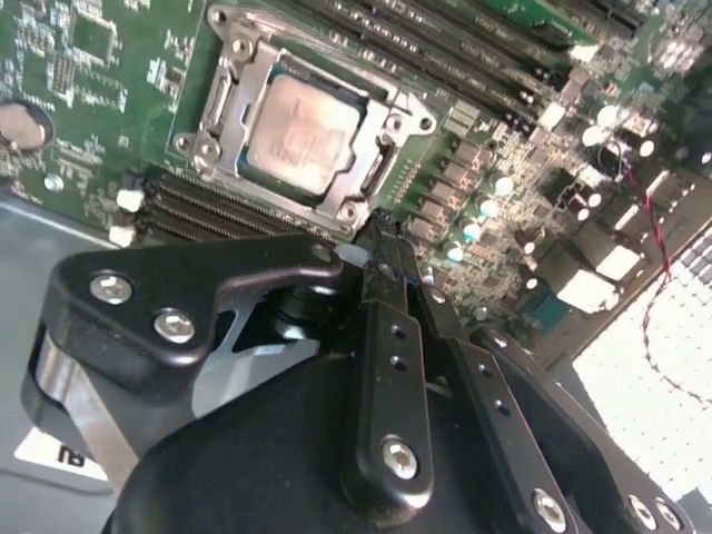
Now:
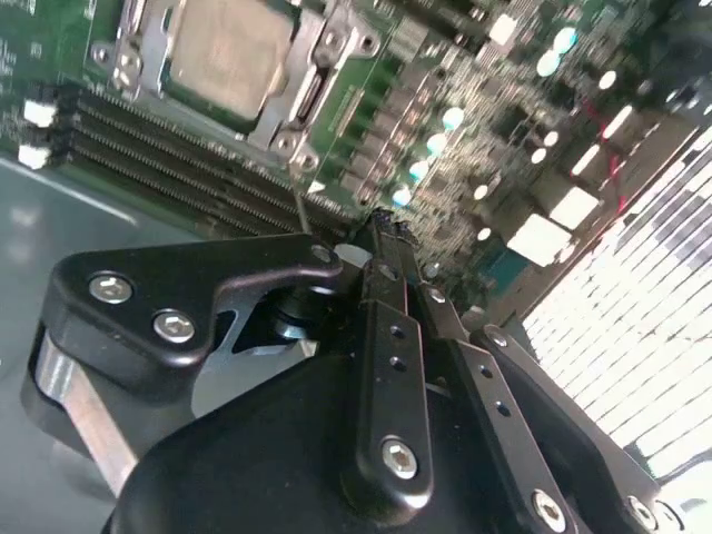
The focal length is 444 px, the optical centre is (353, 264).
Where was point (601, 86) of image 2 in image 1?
[641, 154]
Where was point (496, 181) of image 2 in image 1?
[542, 235]
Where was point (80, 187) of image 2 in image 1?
hidden
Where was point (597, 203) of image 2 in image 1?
[640, 256]
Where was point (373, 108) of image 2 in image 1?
[429, 177]
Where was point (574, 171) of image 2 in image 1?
[616, 227]
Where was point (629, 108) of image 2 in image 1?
[665, 169]
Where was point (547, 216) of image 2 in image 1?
[591, 266]
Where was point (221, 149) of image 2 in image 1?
[289, 217]
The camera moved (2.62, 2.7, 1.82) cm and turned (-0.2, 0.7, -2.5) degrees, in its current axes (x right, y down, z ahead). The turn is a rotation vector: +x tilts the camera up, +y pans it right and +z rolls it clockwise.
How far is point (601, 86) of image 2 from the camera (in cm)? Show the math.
Match in image 1: (641, 154)
Lens distortion: small
Without the rotation = (641, 154) rotated by (0.2, -0.7, 2.5) degrees = (638, 166)
Parallax in y = 166 - 86 = 80 px
Pixels from centre = 166 - 264 = -98 px
Depth = (focal length * move down - pixels from centre * move ahead) / parallax = (444 * 2.7 - (-98) * 1.82) / 80 = (1198.8 - (-178.36)) / 80 = 1377.16 / 80 = 17.2 cm
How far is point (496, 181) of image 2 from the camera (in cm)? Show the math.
Match in image 1: (542, 235)
Lens distortion: small
Without the rotation = (542, 235) rotated by (0.2, -0.7, 2.5) degrees = (537, 242)
Parallax in y = 242 - 181 = 61 px
Pixels from centre = 242 - 264 = -22 px
Depth = (focal length * move down - pixels from centre * move ahead) / parallax = (444 * 2.7 - (-22) * 1.82) / 61 = (1198.8 - (-40.04)) / 61 = 1238.84 / 61 = 20.3 cm
